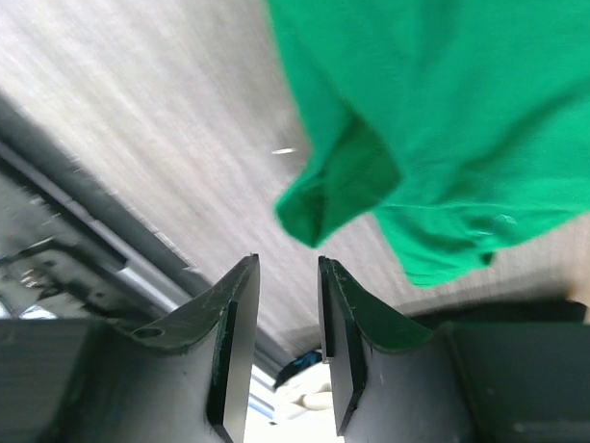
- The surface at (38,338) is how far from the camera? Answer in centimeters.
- It's about 3.4 centimeters away.
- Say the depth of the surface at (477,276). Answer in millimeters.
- It's roughly 261 millimeters from the lens.
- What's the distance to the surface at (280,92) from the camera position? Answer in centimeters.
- The surface at (280,92) sits about 16.0 centimeters away.
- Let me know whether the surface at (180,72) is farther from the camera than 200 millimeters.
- Nope.
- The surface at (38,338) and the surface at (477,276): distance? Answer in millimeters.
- ~275 millimeters
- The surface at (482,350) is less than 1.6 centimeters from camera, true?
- Nope.
